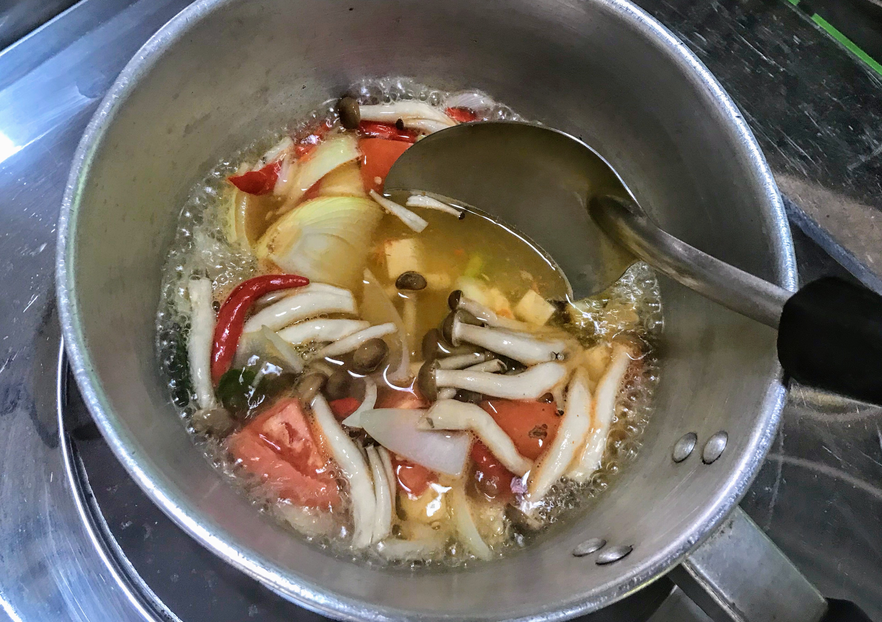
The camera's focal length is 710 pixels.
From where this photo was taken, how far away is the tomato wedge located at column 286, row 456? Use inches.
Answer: In this image, the depth of the tomato wedge located at column 286, row 456 is roughly 9.0 in.
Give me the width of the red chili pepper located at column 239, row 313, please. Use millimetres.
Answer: The red chili pepper located at column 239, row 313 is approximately 9 mm in width.
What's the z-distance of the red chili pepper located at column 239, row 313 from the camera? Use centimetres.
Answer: From the viewpoint of this photo, the red chili pepper located at column 239, row 313 is 23.9 cm away.
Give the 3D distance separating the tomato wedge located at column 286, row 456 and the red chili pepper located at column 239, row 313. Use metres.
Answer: The distance from the tomato wedge located at column 286, row 456 to the red chili pepper located at column 239, row 313 is 0.050 m.
